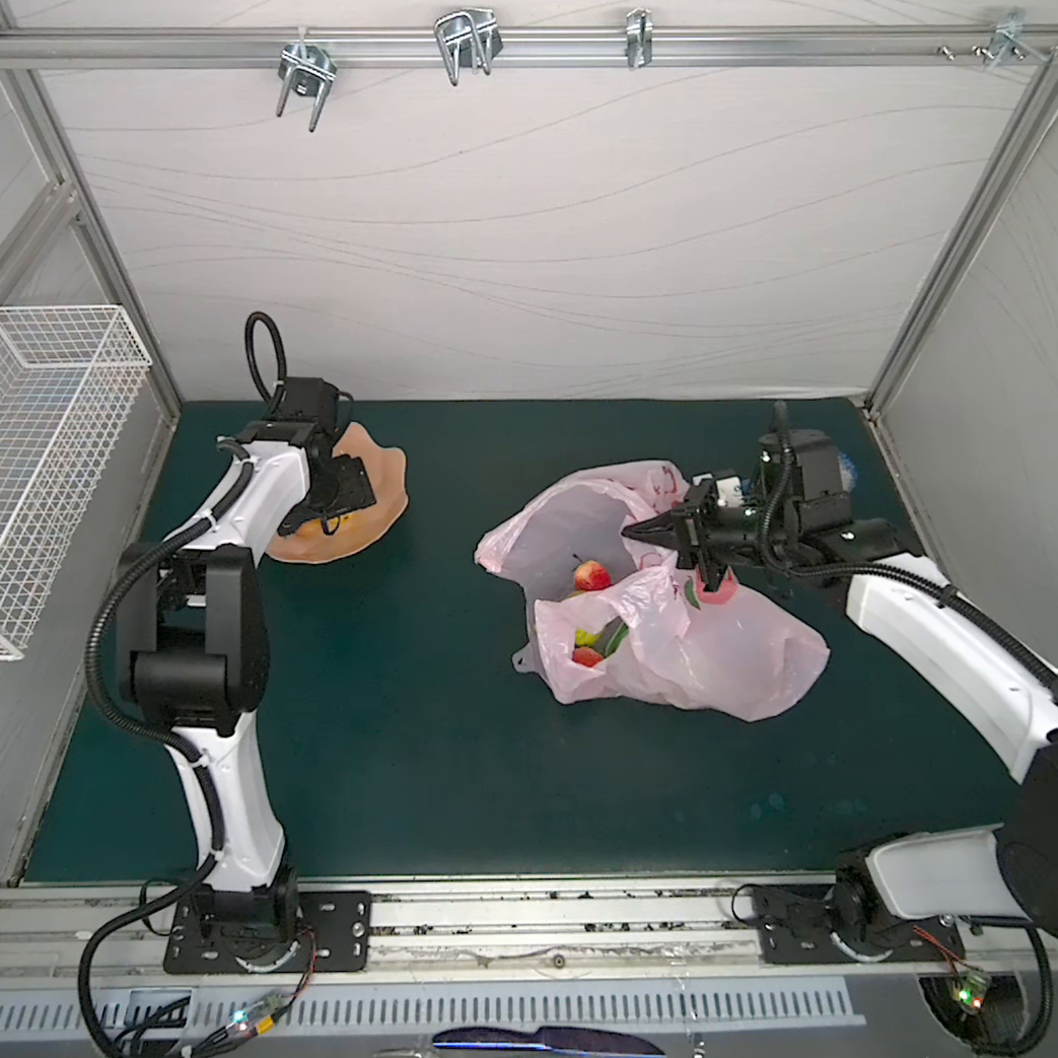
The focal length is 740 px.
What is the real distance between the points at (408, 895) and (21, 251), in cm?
83.6
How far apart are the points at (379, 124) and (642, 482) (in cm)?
54.5
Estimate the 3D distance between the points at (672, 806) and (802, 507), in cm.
39.5
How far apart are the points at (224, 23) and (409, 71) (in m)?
0.209
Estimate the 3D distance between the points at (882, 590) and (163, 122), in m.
0.945
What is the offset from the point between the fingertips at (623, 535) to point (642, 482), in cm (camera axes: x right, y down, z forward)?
3.3, -5.6, 6.3
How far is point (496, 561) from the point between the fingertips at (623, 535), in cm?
16.1
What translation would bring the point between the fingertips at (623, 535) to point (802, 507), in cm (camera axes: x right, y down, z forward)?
13.2, -3.7, -15.4
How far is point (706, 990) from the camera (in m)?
0.723
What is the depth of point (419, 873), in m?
0.803
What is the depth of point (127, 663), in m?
0.532
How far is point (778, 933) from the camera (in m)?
0.747
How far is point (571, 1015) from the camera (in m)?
0.711
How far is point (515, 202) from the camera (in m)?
0.990
